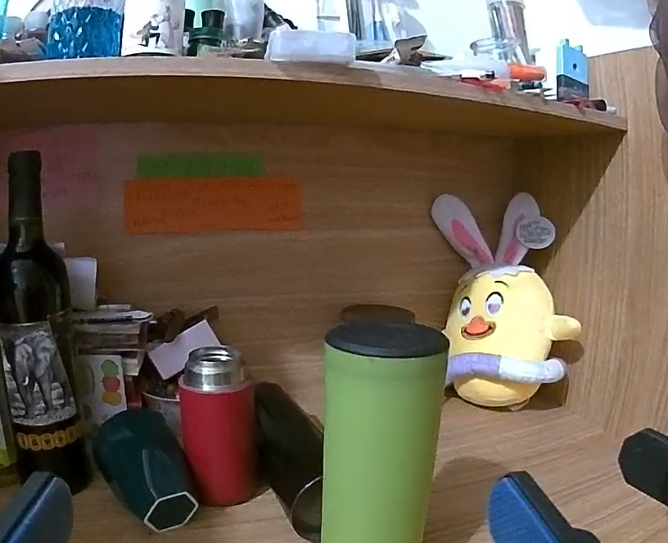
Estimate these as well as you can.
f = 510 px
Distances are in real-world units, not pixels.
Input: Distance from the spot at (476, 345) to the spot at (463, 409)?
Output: ~0.088 m.
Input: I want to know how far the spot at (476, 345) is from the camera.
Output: ~0.584 m.
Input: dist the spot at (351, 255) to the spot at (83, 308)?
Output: ~0.337 m.
